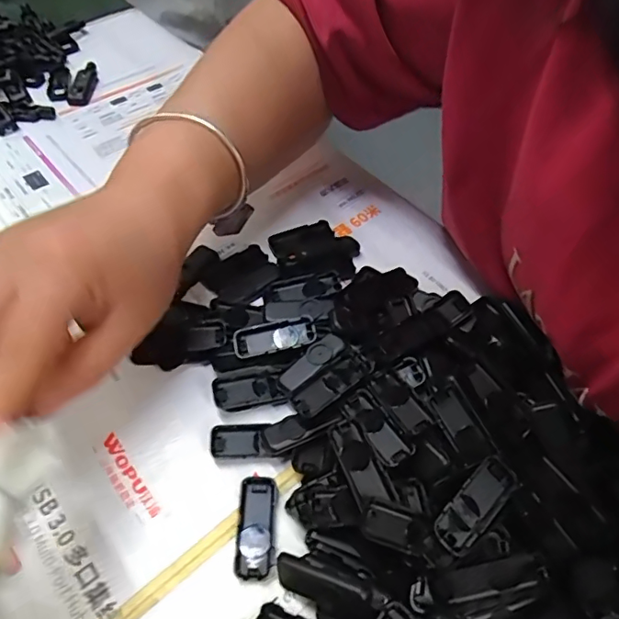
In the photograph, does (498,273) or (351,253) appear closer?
(498,273)

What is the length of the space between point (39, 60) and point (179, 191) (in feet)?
1.125

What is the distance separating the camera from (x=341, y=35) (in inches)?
11.27

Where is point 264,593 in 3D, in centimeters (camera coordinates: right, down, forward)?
(-2.0, 13.0, 23.3)

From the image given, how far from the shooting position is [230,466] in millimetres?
268

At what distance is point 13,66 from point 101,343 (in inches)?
14.84

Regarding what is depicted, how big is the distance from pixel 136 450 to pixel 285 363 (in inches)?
3.61

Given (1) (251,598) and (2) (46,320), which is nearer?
(2) (46,320)

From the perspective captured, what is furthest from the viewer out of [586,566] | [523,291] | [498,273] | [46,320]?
[498,273]

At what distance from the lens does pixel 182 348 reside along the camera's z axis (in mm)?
294

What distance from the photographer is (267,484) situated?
0.257 metres

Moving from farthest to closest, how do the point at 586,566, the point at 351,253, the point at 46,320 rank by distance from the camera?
the point at 351,253, the point at 586,566, the point at 46,320

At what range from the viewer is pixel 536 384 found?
0.288 meters

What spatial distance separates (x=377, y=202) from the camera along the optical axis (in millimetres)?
387

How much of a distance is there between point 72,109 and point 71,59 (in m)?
0.080

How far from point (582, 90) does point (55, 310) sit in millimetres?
224

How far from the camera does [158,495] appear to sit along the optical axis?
0.258m

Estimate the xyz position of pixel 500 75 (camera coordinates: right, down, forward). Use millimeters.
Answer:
(90, -111, 242)

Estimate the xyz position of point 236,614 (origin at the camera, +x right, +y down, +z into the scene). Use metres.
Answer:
(-0.033, 0.136, 0.228)

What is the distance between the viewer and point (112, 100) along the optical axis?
0.454m

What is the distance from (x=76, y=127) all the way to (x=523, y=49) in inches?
14.11

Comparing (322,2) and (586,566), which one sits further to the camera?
(322,2)

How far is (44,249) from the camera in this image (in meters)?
0.201
